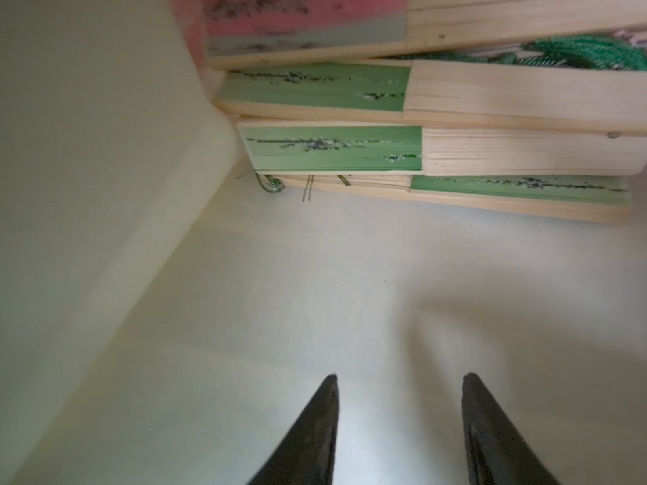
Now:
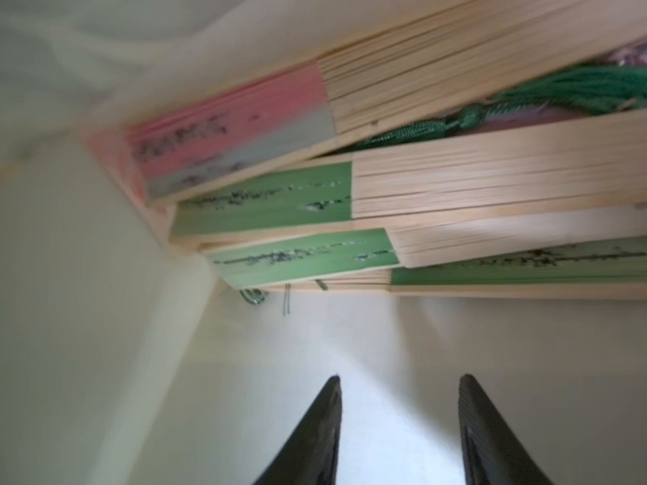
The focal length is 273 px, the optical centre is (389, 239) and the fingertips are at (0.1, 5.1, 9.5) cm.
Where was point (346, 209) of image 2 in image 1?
[399, 102]
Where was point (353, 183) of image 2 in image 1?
[409, 82]
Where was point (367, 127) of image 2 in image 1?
[435, 38]
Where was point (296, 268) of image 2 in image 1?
[328, 159]
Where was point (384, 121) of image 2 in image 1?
[448, 37]
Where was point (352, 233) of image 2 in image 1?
[392, 131]
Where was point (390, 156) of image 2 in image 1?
[444, 68]
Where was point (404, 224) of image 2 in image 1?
[446, 123]
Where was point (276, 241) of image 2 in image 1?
[319, 126]
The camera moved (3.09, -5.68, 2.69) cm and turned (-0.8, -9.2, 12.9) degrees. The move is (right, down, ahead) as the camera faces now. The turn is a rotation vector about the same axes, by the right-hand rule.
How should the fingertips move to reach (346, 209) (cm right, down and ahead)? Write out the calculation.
In image 1: (399, 102)
Lens distortion: small, but non-square pixels can throw off triangulation
Depth by eye: about 10.6 cm
Right of the camera = (x - centre x) * depth / focal length = (346 - 389) * 10.6 / 273 = -1.7 cm
Down from the camera = (y - centre y) * depth / focal length = (209 - 239) * 10.6 / 273 = -1.2 cm
Offset = (right, down, depth) - fingertips = (-1.7, -1.2, 10.6) - (0.1, 5.1, 9.5) = (-1.8, -6.3, 1.1) cm
If I closed now, would that point be between the fingertips? no
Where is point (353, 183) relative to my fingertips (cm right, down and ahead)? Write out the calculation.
In image 1: (409, 82)
Lens distortion: small, but non-square pixels can throw off triangulation
Depth by eye: about 11.2 cm
Right of the camera: about -1.5 cm
Down from the camera: about -2.1 cm
Offset = (right, down, depth) - fingertips = (-1.5, -2.1, 11.2) - (0.1, 5.1, 9.5) = (-1.6, -7.2, 1.7) cm
If I closed now, would that point be between the fingertips? no
